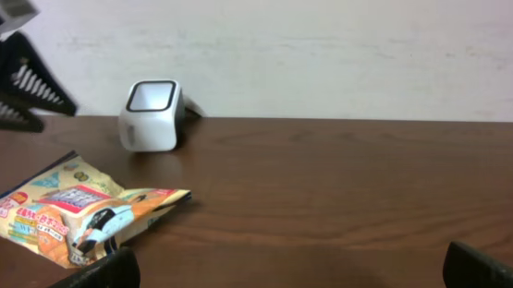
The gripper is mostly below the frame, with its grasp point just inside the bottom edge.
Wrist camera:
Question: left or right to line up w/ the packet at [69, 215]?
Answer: left

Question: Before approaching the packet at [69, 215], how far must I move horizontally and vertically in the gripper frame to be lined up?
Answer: 213 mm to the left and 95 mm down

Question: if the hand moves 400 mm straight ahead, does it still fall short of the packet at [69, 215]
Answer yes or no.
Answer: no

